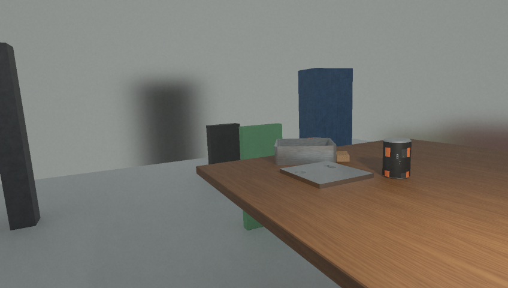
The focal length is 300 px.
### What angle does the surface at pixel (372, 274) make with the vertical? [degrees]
90

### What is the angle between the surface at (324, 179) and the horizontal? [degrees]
1

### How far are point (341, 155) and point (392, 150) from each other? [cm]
27.0

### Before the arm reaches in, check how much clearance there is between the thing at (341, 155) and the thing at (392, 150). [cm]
18.3

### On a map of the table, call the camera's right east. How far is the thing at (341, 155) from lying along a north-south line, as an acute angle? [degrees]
11

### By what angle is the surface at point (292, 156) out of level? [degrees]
90

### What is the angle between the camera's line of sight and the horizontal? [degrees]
9

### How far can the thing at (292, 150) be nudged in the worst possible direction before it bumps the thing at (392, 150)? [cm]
18.7

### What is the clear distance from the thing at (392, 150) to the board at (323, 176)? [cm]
3.1

